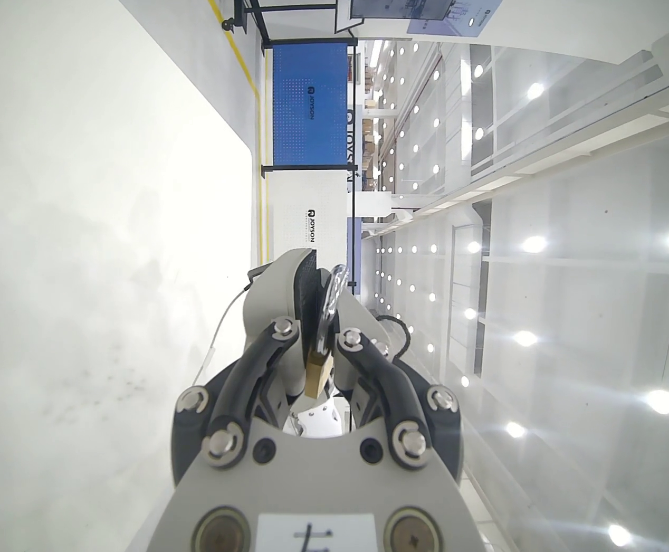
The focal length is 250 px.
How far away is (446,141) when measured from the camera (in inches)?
203.24

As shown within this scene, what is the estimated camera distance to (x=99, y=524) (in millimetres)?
213

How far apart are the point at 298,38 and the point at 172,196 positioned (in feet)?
11.346

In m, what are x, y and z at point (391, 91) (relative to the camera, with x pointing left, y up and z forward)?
(-1.381, 4.480, 6.014)

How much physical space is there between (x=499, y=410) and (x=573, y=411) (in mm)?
1238

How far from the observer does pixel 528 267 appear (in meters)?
4.395

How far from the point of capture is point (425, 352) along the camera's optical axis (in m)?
6.393

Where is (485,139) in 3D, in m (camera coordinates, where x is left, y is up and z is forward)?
(-2.778, 2.512, 4.603)

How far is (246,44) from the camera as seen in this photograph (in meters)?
2.191

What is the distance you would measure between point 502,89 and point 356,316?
5834 millimetres

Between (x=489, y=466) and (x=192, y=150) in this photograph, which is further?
(x=489, y=466)

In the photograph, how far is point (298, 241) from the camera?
3.099 meters

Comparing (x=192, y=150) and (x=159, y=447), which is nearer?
(x=159, y=447)

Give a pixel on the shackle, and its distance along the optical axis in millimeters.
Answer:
(333, 290), 120 millimeters

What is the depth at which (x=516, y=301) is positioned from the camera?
4.616 metres

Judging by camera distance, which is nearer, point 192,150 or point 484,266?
point 192,150

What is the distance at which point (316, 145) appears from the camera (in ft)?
9.489

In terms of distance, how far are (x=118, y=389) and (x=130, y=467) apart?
103mm
